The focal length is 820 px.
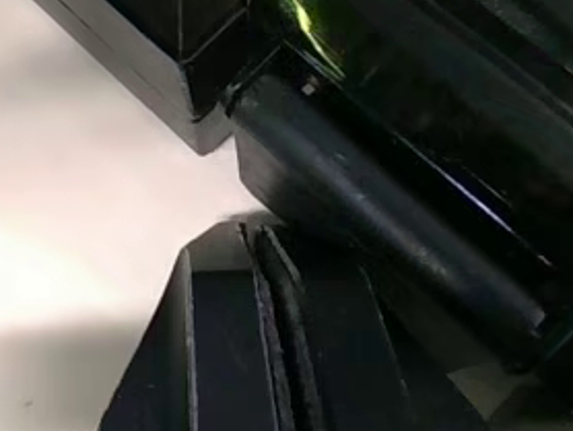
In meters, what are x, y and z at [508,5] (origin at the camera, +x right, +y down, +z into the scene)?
(0.018, -0.017, 0.071)

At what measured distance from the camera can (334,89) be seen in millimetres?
75

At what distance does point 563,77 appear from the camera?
7.0cm

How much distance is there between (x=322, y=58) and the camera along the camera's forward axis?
7.4 cm

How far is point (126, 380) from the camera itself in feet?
0.220

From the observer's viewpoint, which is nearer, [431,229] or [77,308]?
[431,229]

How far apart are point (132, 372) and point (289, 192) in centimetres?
2.6

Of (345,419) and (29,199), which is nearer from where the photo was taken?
(345,419)

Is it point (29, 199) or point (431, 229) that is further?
point (29, 199)

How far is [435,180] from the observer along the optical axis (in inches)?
2.93

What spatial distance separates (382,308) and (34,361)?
0.050m

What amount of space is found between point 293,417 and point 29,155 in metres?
0.061

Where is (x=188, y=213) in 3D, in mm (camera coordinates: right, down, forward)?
(-13, 0, 105)

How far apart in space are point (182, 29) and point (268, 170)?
0.68 inches

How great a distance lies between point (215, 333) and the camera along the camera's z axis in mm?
68

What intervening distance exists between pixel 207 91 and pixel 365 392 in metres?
0.034

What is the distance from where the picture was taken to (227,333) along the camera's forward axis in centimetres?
6.8

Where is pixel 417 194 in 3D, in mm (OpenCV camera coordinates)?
(11, -2, 75)

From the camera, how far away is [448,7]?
7.1cm

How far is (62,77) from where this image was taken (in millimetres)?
112

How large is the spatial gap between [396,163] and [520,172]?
0.42 inches
